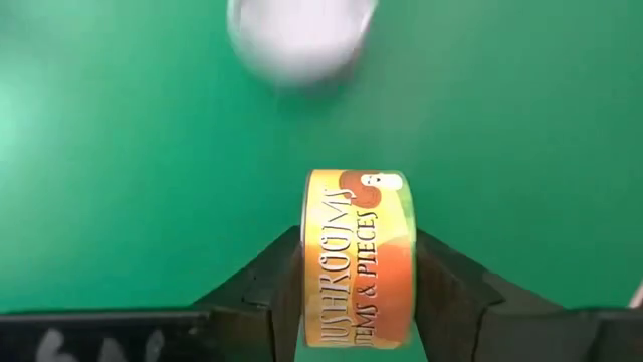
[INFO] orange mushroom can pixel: (358, 259)
